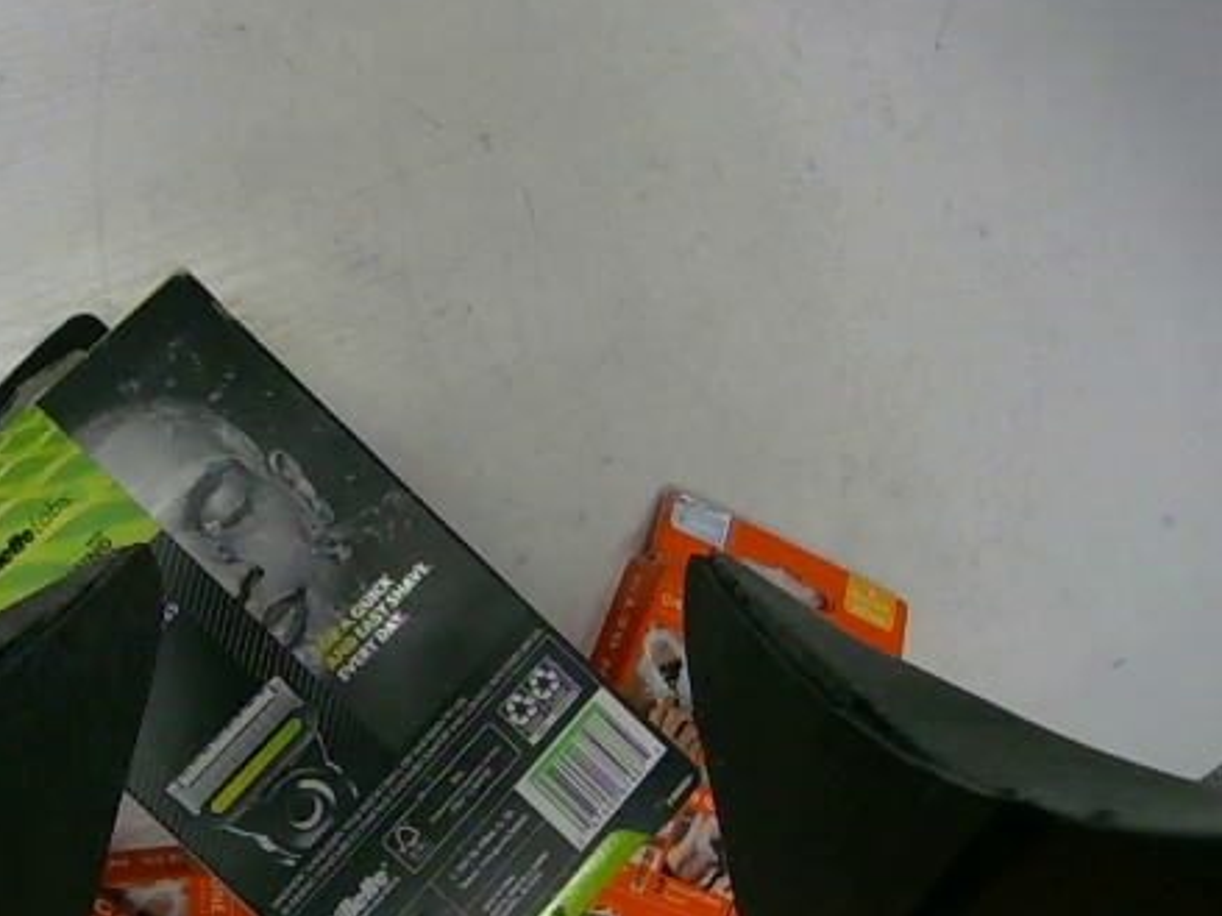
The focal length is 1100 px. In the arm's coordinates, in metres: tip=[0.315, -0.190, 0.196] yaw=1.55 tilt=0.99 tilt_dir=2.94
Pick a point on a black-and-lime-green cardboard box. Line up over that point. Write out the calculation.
Black-and-lime-green cardboard box: pixel (377, 744)
Where the gripper would land: (318, 553)
Error right in the image ≈ 0.014 m
Error up in the image ≈ -0.046 m
Image right, in the arm's axes = (cos(yaw), sin(yaw)) = (cos(1.55), sin(1.55)) = (0.021, 1.000)
Image up, in the arm's axes = (-sin(yaw), cos(yaw)) = (-1.000, 0.021)
Move = error right × image right + error up × image up = 0.014 × (0.021, 1.000) + (-0.046) × (-1.000, 0.021) = (0.046, 0.013) m
Goal = tip + move = (0.315, -0.190) + (0.046, 0.013) = (0.361, -0.177) m
Length of the move = √(0.046² + 0.013²) = 0.048 m
Lined up to begin with (within 0.02 m)? 0.048 ≥ 0.02, so no
